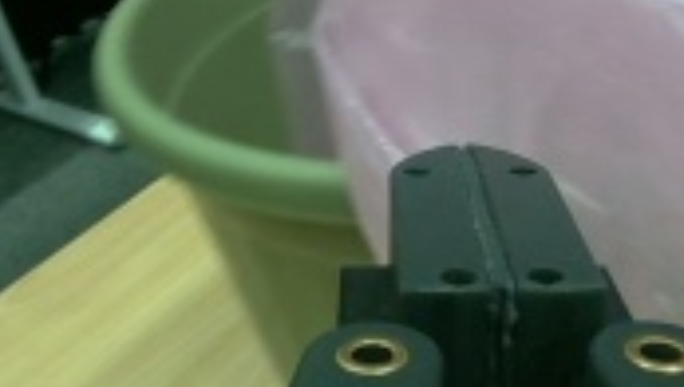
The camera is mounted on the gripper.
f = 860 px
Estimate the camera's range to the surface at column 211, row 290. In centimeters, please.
46.3 centimeters
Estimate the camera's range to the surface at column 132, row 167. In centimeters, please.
186.2 centimeters
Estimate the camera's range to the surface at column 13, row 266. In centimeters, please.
164.9 centimeters
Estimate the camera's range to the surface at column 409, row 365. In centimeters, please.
7.2 centimeters
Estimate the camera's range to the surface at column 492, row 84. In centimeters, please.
14.2 centimeters
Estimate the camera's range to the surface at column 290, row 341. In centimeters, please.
24.1 centimeters
